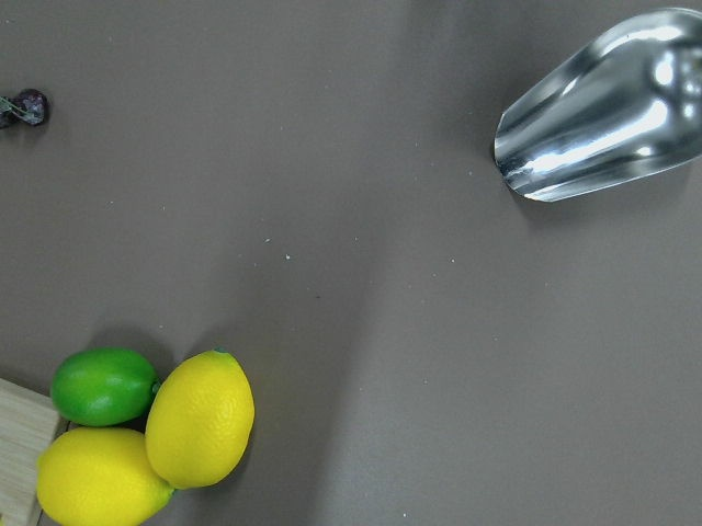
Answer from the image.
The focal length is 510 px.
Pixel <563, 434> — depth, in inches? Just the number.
13.7

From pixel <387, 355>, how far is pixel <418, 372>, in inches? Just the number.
1.0

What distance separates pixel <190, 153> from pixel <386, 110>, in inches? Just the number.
5.9

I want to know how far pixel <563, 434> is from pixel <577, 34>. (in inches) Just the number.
11.0

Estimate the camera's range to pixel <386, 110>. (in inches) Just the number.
14.4

